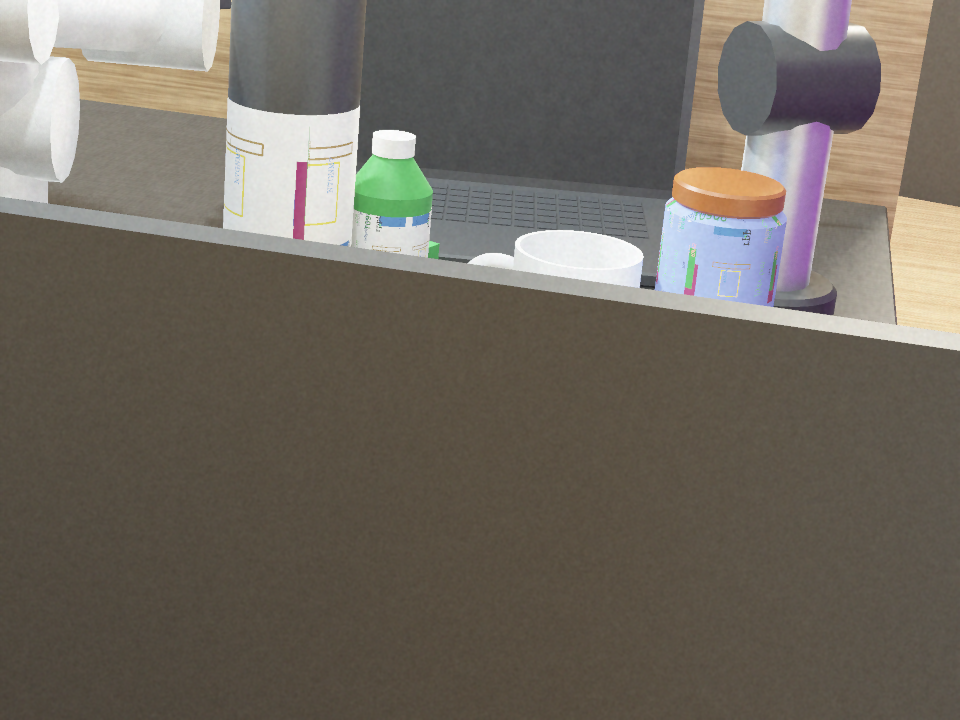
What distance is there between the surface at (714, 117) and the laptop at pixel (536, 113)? 22 centimetres
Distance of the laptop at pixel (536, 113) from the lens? 155 centimetres
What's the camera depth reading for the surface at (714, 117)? 168 centimetres
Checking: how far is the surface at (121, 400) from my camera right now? 72 centimetres
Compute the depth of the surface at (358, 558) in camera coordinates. 73 centimetres
